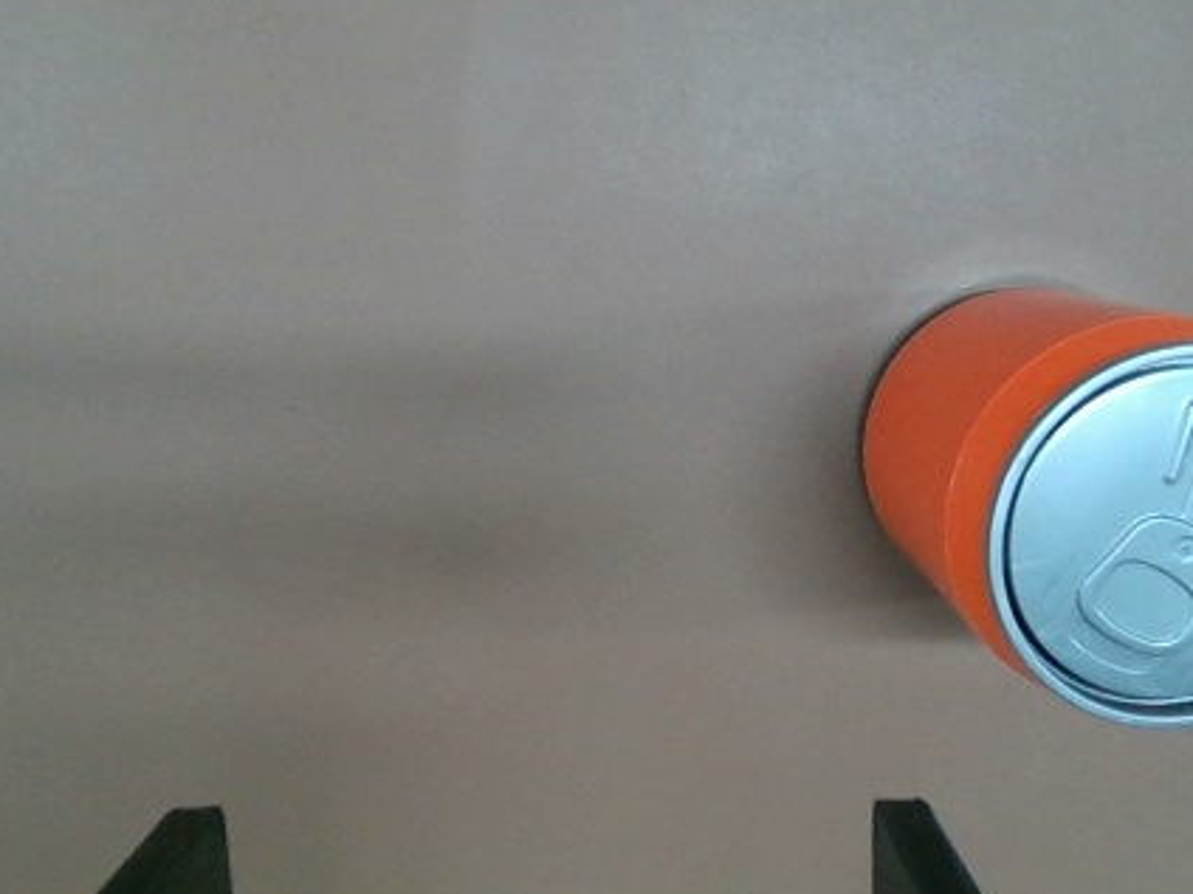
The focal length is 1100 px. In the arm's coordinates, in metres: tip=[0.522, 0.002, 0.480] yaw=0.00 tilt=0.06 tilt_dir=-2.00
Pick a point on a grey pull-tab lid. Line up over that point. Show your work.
Grey pull-tab lid: at (1185, 551)
Going straight down, the gripper lands at: (619, 382)
Error right in the picture ~ 0.235 m
Error up in the picture ~ -0.045 m
Picture right, in the arm's axes = (cos(yaw), sin(yaw)) = (cos(0.00), sin(0.00)) = (1.000, 0.000)
Picture up, in the arm's axes = (-sin(yaw), cos(yaw)) = (0.000, 1.000)
Move = error right * picture right + error up * picture up = 0.235 * (1.000, 0.000) + (-0.045) * (0.000, 1.000) = (0.235, -0.045) m
Goal = tip + move = (0.522, 0.002) + (0.235, -0.045) = (0.757, -0.043) m
Length of the move = sqrt(0.235**2 + (-0.045)**2) = 0.239 m
Lined up before moving (within 0.02 m)? 0.239 >= 0.02, so no
